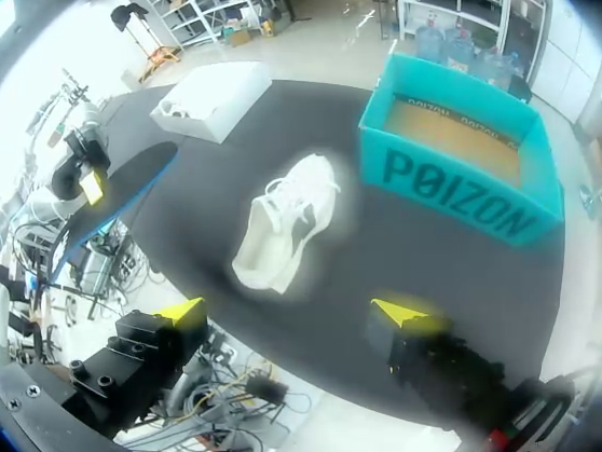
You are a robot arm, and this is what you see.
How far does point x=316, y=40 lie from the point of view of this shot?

211.9 cm

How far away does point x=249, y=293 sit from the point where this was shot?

43.2 cm

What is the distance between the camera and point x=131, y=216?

61.1 cm

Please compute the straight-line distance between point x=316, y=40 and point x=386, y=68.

261.1 cm

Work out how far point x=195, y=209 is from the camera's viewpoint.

53.9 cm

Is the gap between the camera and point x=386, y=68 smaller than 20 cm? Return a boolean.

False

